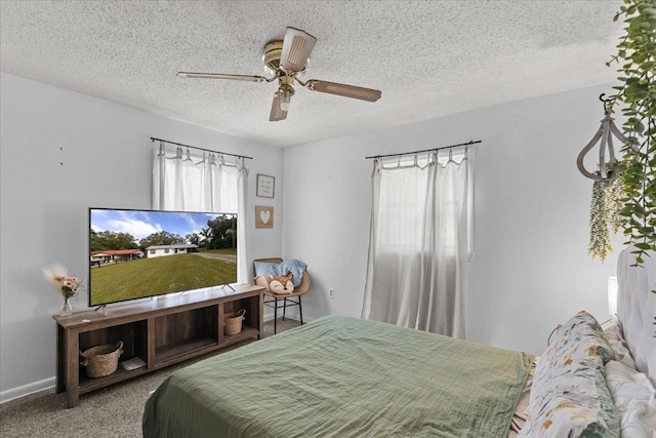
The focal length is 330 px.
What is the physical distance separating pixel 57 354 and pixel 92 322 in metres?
0.45

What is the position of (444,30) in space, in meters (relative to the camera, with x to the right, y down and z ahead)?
(0.68, -1.11, 1.92)

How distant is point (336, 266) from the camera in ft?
14.0

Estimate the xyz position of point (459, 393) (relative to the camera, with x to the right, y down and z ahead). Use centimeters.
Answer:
(59, 77, 145)

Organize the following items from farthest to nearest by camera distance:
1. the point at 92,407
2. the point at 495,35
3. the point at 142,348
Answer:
the point at 142,348 → the point at 92,407 → the point at 495,35

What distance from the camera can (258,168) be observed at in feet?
14.7

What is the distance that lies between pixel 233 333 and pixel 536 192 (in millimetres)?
3312

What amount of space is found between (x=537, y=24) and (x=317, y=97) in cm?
170

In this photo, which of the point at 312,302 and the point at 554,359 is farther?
the point at 312,302

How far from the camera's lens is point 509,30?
75.2 inches

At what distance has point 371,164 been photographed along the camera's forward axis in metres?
3.97

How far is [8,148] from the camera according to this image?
2512mm

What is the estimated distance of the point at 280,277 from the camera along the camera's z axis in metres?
4.11

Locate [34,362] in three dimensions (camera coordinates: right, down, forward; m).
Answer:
(-2.37, 1.16, 2.64)

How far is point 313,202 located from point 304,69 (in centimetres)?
262

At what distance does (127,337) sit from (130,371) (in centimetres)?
39

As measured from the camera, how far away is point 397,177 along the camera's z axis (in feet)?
12.2

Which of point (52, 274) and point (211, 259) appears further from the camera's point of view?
point (211, 259)

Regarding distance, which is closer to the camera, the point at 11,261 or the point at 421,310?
the point at 11,261

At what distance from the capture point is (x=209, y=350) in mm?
3266

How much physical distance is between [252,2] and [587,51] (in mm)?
2134

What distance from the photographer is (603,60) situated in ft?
7.37

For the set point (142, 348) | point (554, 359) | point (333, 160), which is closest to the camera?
point (554, 359)
